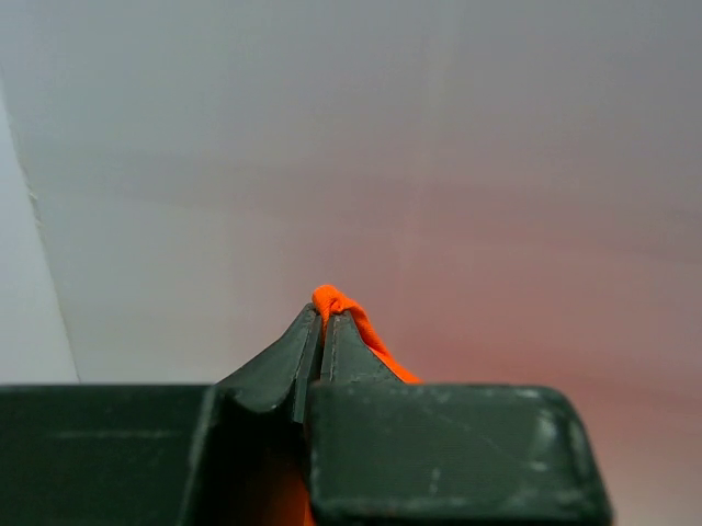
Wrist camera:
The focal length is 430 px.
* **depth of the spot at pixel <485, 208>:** 40.8 centimetres
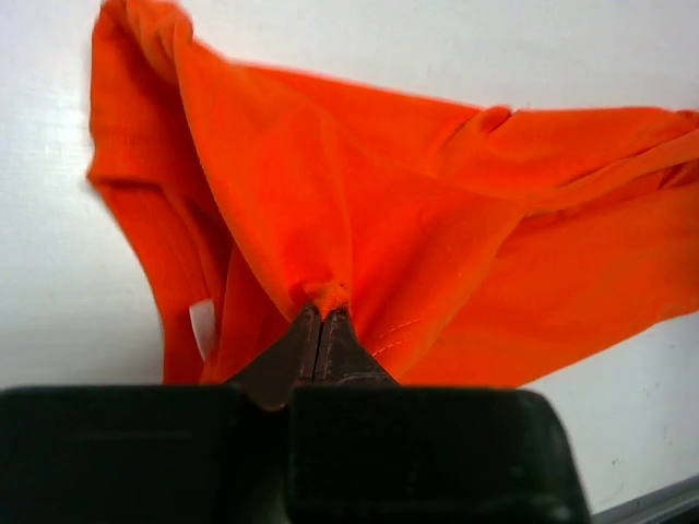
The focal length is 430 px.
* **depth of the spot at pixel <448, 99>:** 28.4 centimetres
